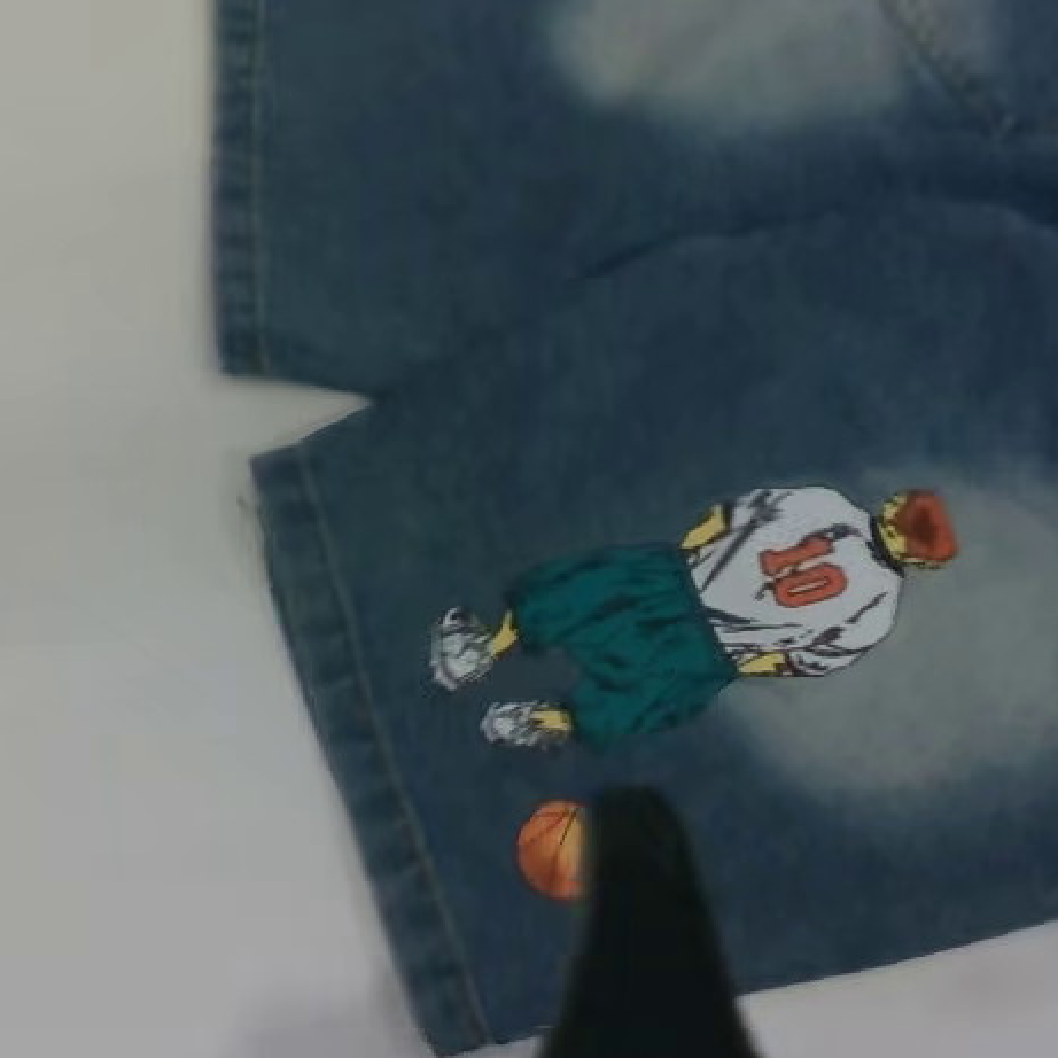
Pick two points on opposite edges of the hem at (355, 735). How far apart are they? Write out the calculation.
Actual size: about 17.5 cm
Opposite edges: (264, 455), (459, 1053)
Size in pixels = sqrt((459 - 264)^2 + (1053 - 455)^2) = 629 px
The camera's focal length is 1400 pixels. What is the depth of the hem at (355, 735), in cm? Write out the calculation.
Distance from the camera = focal length * actual size / size in pixels = 1400 * 17.5 / 629 = 39.0 cm
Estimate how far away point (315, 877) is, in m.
0.382
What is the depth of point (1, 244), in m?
0.444
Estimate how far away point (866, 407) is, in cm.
40.5
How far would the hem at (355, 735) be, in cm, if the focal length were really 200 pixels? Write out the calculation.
Distance from the camera = focal length * actual size / size in pixels = 200 * 17.5 / 629 = 5.6 cm
